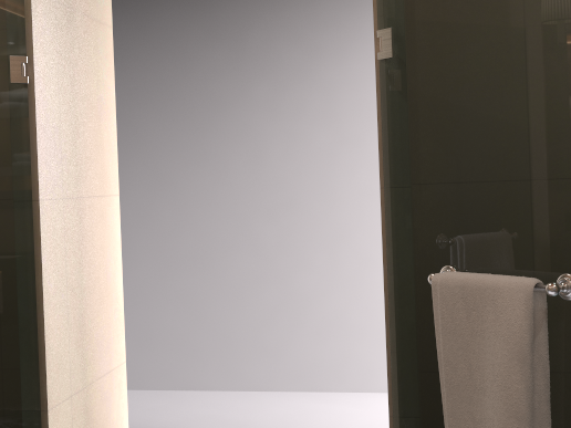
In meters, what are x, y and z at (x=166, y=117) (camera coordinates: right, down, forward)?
(-0.69, -0.56, 5.64)

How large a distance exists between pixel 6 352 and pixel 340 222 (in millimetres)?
2218

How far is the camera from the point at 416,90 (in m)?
6.00

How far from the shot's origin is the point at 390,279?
564 centimetres

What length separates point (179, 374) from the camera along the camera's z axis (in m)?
5.69

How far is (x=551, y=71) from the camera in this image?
5533 millimetres

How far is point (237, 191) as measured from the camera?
5.60 m

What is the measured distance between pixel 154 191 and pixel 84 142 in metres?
2.37

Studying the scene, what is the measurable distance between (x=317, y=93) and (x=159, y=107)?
91cm

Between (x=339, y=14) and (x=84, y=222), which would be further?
(x=339, y=14)

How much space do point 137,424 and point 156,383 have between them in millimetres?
795

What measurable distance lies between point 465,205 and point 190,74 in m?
1.74

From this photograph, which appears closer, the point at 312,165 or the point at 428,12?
the point at 312,165

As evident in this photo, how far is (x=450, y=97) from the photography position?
231 inches

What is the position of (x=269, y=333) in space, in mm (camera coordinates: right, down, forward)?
(-94, 678, 5610)

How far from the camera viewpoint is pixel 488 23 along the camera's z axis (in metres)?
5.77

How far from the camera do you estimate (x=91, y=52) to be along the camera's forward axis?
3.40 metres

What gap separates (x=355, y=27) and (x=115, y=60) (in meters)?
1.40

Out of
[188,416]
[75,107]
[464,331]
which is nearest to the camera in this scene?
[464,331]

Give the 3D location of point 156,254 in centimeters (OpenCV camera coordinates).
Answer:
(-75, 24, 568)

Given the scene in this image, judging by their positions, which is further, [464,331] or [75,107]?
[75,107]

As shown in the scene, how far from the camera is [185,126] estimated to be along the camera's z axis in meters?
5.63

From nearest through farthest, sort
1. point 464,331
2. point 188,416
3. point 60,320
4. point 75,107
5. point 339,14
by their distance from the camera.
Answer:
1. point 464,331
2. point 60,320
3. point 75,107
4. point 188,416
5. point 339,14
